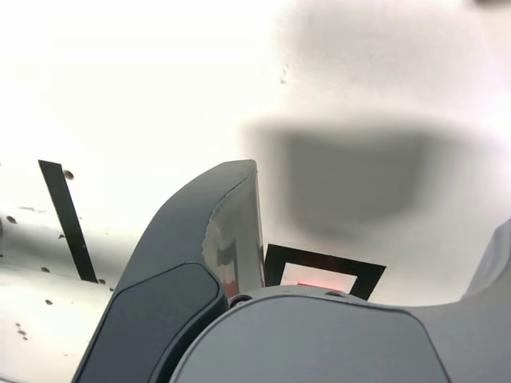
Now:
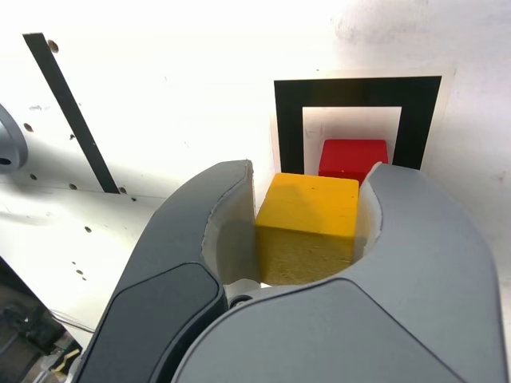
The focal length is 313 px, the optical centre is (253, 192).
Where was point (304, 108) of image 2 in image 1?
[287, 263]
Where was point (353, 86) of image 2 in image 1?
[326, 259]
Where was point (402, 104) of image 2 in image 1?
[358, 275]
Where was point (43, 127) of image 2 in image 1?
[30, 222]
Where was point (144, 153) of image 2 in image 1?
hidden
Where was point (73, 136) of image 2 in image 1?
[62, 236]
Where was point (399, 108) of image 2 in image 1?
[355, 277]
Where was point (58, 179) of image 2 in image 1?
[30, 262]
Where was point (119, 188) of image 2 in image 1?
[98, 280]
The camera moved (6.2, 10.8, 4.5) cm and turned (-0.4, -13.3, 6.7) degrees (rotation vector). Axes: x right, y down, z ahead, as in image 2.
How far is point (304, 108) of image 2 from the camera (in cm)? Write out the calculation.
Match in image 1: (287, 263)
Lens distortion: small
Without the rotation = (287, 263) rotated by (0.4, 13.3, -6.7) degrees = (372, 256)
Parallax in y = 256 - 108 = 148 px
Pixels from centre = 256 - 192 = 64 px
Depth = (focal length * move down - pixels from centre * move ahead) / parallax = (313 * 10.8 - 64 * 4.5) / 148 = (3380.4 - 288) / 148 = 3092.4 / 148 = 20.9 cm
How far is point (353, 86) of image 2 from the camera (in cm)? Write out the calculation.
Match in image 1: (326, 259)
Lens distortion: small
Without the rotation = (326, 259) rotated by (0.4, 13.3, -6.7) degrees = (416, 248)
Parallax in y = 248 - 86 = 162 px
Pixels from centre = 248 - 192 = 56 px
Depth = (focal length * move down - pixels from centre * move ahead) / parallax = (313 * 10.8 - 56 * 4.5) / 162 = (3380.4 - 252) / 162 = 3128.4 / 162 = 19.3 cm
